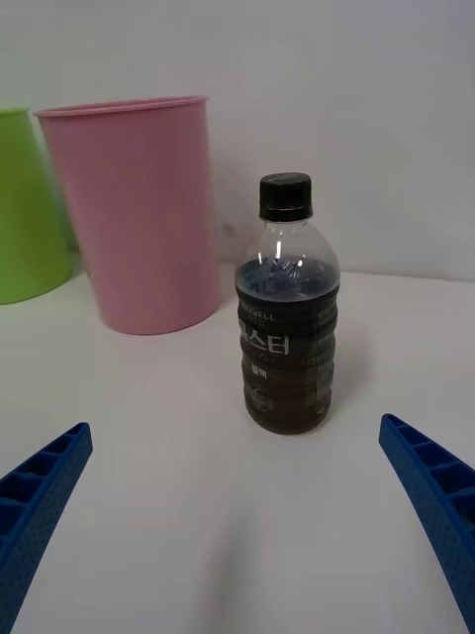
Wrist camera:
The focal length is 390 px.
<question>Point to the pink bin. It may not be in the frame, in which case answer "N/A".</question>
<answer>139,213</answer>
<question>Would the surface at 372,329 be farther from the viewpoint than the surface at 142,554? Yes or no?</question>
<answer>Yes</answer>
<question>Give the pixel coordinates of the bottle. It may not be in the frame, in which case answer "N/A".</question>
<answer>287,317</answer>
